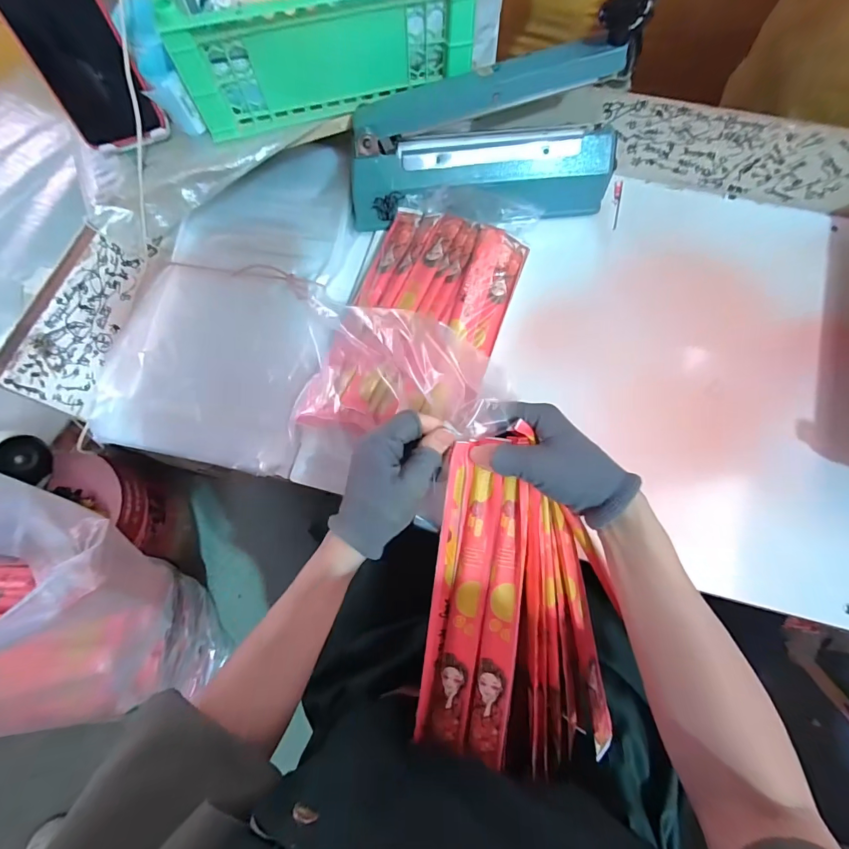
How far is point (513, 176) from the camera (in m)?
0.395
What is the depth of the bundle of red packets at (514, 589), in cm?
35.0
